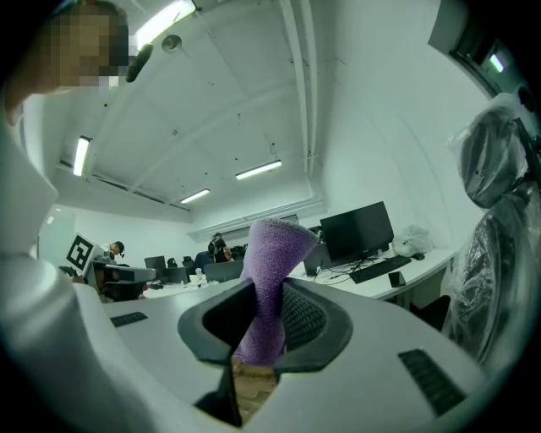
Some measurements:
> Is it the surface at column 293, row 106 or the purple cloth located at column 268, row 262 that's closer to the camera?
The purple cloth located at column 268, row 262.
> Where along the depth axis is the surface at column 154, row 235, counting from the camera (meters)?
3.36 metres.
> What's the range from the camera to the surface at column 325, row 211 (meters)?
3.89 metres.
